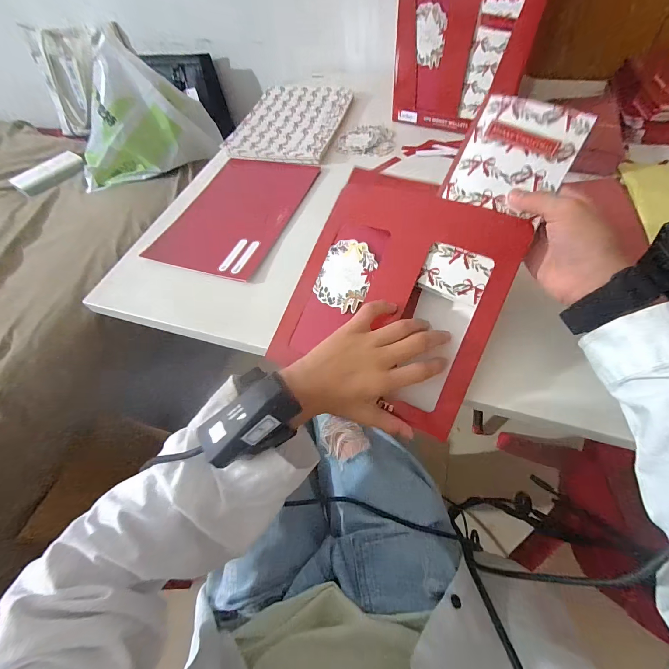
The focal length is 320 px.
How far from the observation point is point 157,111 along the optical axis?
0.69 metres

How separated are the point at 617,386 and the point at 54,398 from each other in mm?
762

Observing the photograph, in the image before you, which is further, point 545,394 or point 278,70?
point 278,70

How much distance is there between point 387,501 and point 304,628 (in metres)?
0.13

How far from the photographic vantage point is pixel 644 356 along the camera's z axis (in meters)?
0.21

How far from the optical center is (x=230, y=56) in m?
0.82

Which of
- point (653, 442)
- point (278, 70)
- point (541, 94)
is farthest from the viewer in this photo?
point (278, 70)

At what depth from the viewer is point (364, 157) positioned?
537 millimetres

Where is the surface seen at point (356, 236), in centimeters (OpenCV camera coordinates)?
(2.2, -10.0, 32.8)

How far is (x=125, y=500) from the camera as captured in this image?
0.22m

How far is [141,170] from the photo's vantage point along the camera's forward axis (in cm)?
76.5

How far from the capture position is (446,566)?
0.33 meters

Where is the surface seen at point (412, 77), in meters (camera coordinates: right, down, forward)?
(0.130, -0.426, 0.533)

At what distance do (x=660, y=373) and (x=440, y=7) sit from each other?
54.2 cm

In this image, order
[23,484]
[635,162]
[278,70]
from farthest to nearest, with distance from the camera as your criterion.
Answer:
1. [278,70]
2. [23,484]
3. [635,162]

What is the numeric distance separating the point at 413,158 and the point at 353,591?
59.1cm

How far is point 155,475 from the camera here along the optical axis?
0.23m

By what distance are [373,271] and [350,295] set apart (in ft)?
0.11

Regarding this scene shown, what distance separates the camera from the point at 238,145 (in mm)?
571

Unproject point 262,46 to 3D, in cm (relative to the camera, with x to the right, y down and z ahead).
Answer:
(-17.9, -71.6, 79.9)

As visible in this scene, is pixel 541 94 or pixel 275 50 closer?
pixel 541 94

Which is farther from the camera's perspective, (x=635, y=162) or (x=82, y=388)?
(x=82, y=388)

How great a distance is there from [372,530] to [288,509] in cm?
9.2
